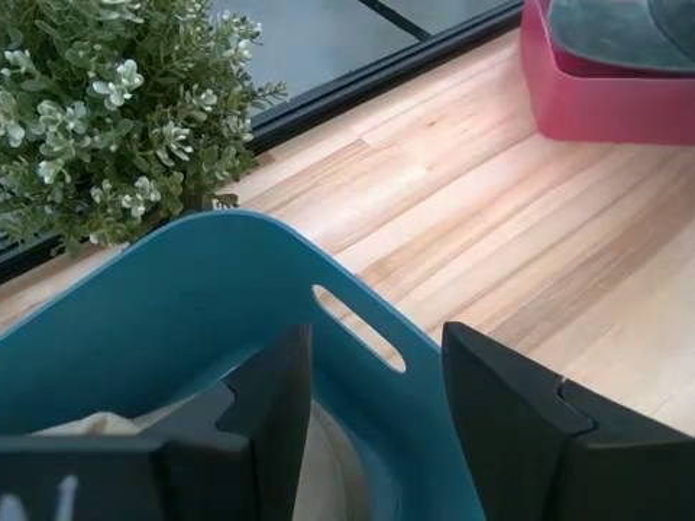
depth at the grey hat @ (636, 29) (centimeters)	38
point (458, 123) camera distance (centimeters)	44
the teal bin @ (190, 290) z distance from camera (centimeters)	25
far object point (666, 382) vs point (616, 34)	point (616, 34)
d(the teal bin @ (190, 290), point (666, 382)) (centimeters)	29
